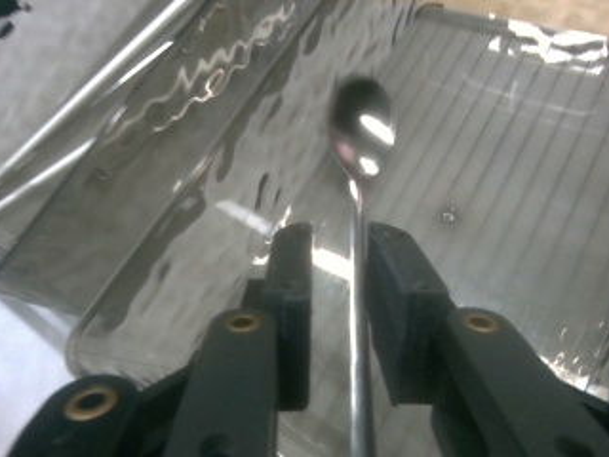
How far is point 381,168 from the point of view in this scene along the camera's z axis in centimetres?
21.5

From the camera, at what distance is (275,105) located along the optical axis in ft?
0.560

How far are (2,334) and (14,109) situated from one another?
0.482 feet

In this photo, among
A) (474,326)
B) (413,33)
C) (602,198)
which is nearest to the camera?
(474,326)

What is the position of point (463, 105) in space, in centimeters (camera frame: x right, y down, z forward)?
(8.5, -6.5, 22.0)

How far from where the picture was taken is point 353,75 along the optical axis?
0.721 feet

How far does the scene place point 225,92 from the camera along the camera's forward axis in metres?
0.214

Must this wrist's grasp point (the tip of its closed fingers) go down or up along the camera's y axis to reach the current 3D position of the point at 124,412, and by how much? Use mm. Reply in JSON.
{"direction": "down", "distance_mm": 18}

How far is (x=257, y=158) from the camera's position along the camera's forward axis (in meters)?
0.176

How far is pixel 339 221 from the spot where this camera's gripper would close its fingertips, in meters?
0.097

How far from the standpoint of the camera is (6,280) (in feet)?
0.503

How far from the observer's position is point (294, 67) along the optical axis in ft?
0.560

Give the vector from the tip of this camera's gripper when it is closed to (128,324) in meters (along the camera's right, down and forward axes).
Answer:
(-0.071, 0.028, 0.035)

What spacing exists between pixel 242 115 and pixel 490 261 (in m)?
0.124

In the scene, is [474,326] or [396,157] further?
[396,157]

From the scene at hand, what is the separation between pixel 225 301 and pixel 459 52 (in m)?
0.189

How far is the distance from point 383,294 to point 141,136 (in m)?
0.139

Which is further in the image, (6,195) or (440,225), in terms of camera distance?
(6,195)

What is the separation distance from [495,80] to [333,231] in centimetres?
12.1

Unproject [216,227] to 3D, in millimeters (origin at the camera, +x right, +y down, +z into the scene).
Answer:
(-37, 0, 171)

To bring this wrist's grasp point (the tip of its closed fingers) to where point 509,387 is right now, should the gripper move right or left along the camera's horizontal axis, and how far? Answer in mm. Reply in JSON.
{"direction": "right", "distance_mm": 19}

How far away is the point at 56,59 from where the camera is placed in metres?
0.281

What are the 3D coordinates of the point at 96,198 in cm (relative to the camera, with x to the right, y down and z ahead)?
(-8.8, -1.2, 17.4)

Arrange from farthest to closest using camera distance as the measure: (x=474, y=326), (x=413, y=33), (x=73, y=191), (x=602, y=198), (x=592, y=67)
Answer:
(x=413, y=33) > (x=592, y=67) > (x=602, y=198) > (x=73, y=191) > (x=474, y=326)

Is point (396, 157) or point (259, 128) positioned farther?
point (396, 157)

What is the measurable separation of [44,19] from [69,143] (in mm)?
80

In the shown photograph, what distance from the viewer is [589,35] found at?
8.57 inches
